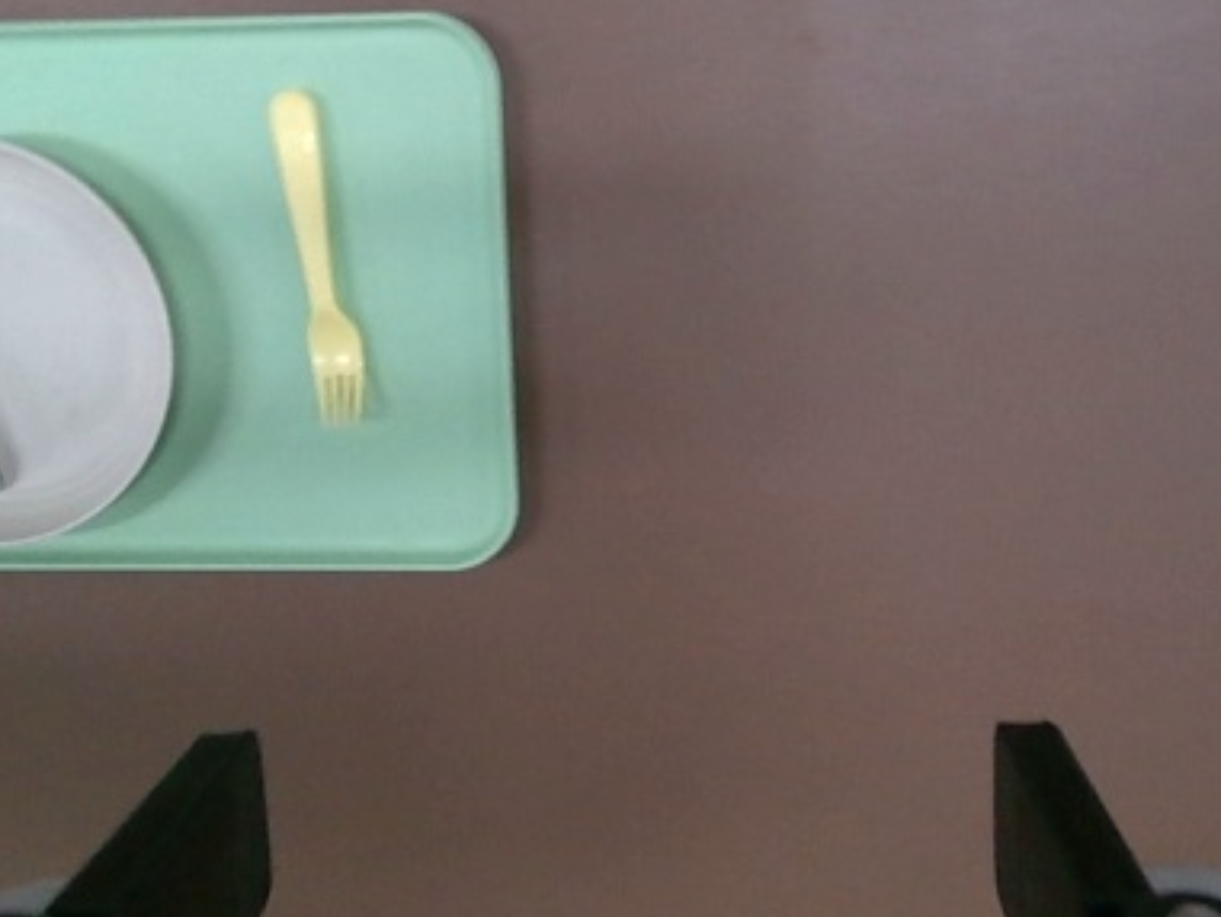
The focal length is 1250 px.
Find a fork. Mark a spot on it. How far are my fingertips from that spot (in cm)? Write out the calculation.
Where the fingertips would meet: pixel (631, 742), depth ≈ 16.4 cm
Fork: pixel (296, 123), depth ≈ 57.5 cm
Forward = object depth - fingertip depth = 57.5 - 16.4 = 41.1 cm
Right of the fingertips ≈ -18.3 cm
Down from the fingertips ≈ -13.7 cm
Total distance = √(forward² + right² + down²) = √(41.1² + (-18.3)² + (-13.7)²) = 47.0 cm
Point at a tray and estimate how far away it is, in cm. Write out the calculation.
Location: (145, 107)
Edge pixels: (107, 24), (120, 566)
Size in pixels = √((120 - 107)² + (566 - 24)²) = 542 px
Physical size ≈ 26.5 cm
Depth = focal length · physical size / size in pixels = 1250 · 26.5 / 542 = 61.1 cm
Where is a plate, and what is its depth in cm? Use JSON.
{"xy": [46, 315], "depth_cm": 59.5}
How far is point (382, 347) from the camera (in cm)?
59.4
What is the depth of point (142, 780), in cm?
64.0
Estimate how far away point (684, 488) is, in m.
0.60
